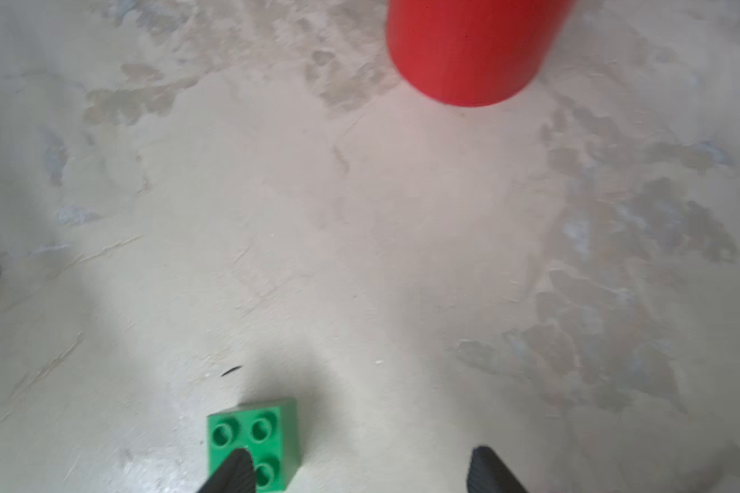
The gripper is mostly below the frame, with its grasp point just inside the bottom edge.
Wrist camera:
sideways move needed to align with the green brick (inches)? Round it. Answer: left 2 in
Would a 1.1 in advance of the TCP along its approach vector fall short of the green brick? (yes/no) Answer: yes
